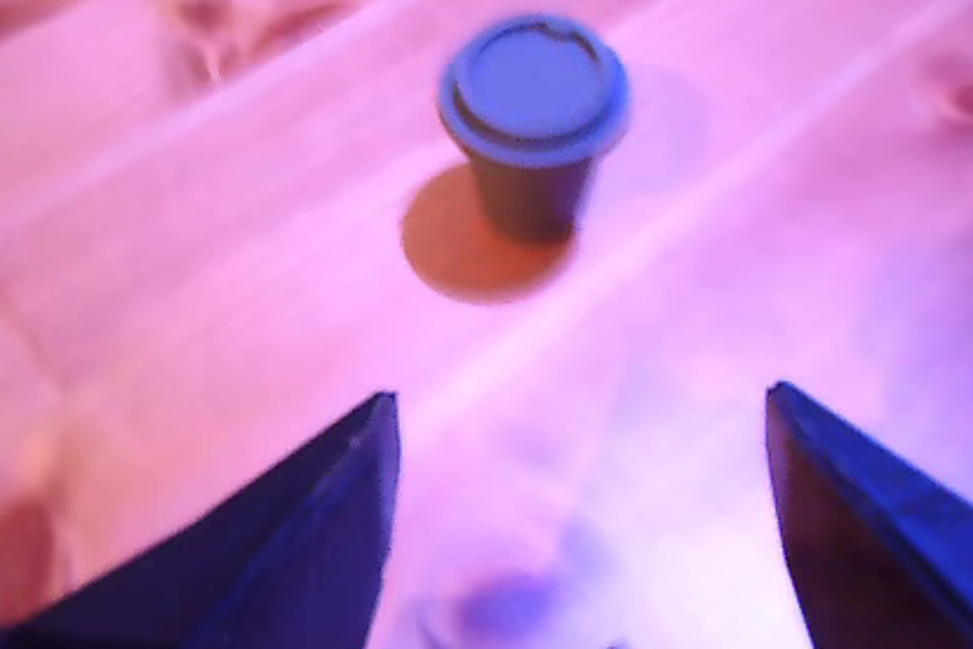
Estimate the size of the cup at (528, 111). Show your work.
True span ≈ 4.1 cm
Opposite edges: (482, 203), (574, 23)
Apparent span = sqrt((574 - 482)^2 + (203 - 23)^2) = 202 px
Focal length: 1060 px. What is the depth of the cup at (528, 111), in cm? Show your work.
Depth = focal length * true span / apparent span = 1060 * 4.1 / 202 = 21.5 cm
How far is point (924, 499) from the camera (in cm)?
9.6
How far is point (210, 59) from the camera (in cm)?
25.5
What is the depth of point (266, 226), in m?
0.227
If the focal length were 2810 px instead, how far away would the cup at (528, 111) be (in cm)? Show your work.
Depth = focal length * true span / apparent span = 2810 * 4.1 / 202 = 57.0 cm
